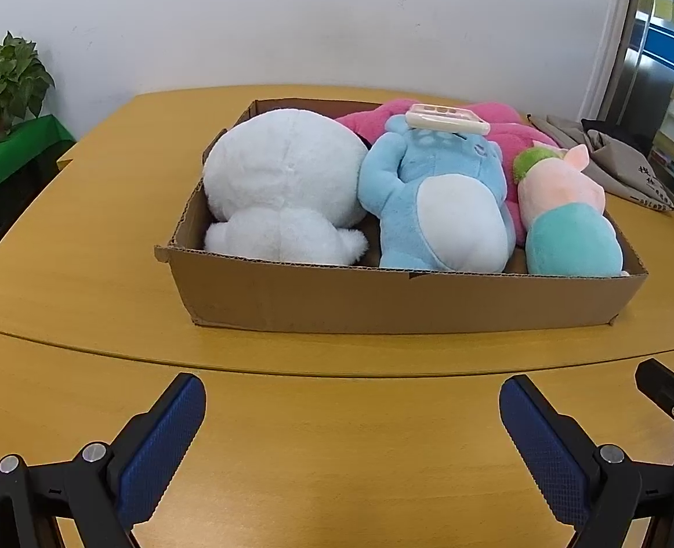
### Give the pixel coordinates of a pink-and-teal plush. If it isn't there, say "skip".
(x=567, y=220)

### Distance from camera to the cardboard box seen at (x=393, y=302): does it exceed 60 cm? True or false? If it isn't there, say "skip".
False

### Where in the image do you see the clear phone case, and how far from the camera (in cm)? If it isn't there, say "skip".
skip

